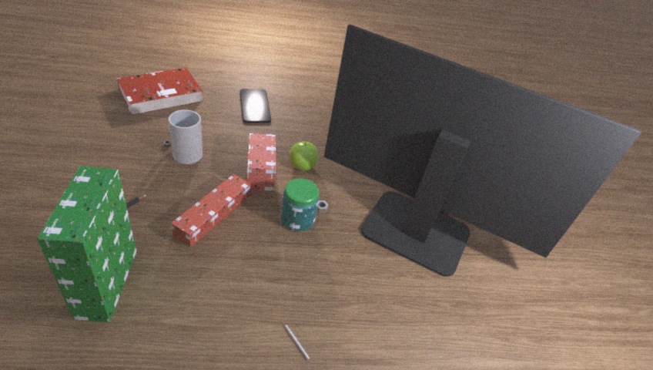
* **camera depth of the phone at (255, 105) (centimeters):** 129.3
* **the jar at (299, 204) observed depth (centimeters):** 93.5
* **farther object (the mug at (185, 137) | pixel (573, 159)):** mug at (185, 137)
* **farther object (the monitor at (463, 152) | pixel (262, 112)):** pixel (262, 112)
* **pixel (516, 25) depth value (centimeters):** 203.2
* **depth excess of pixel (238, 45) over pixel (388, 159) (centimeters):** 59.1
